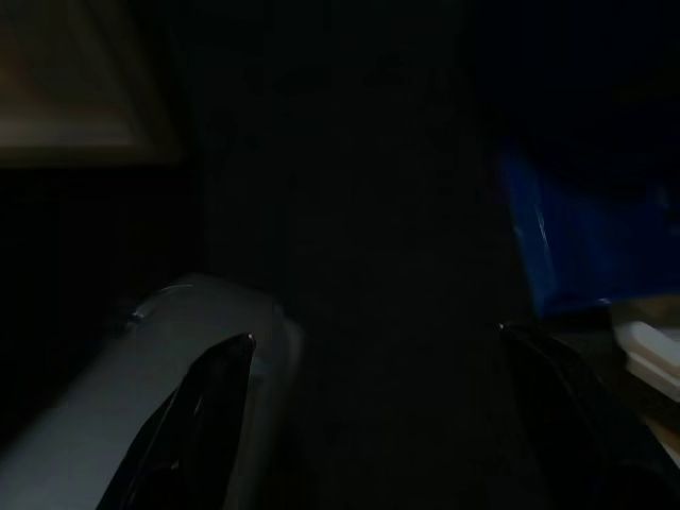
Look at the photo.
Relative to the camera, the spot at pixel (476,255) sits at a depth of 49 centimetres.
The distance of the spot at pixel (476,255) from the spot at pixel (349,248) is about 15 centimetres.
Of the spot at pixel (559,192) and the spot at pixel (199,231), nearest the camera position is the spot at pixel (199,231).
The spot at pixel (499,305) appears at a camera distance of 47 centimetres.
